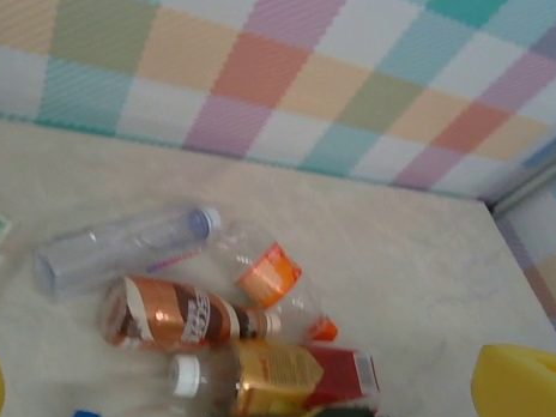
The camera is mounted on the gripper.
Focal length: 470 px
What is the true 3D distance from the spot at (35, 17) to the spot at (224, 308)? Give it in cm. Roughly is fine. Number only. 32
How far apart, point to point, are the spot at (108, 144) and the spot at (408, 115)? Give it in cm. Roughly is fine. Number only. 39
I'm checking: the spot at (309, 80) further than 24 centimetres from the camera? yes
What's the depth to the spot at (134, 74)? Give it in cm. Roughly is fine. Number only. 49
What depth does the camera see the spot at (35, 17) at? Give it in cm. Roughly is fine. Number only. 41
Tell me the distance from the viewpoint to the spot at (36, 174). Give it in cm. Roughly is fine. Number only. 45
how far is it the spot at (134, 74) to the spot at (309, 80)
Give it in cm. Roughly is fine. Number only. 20
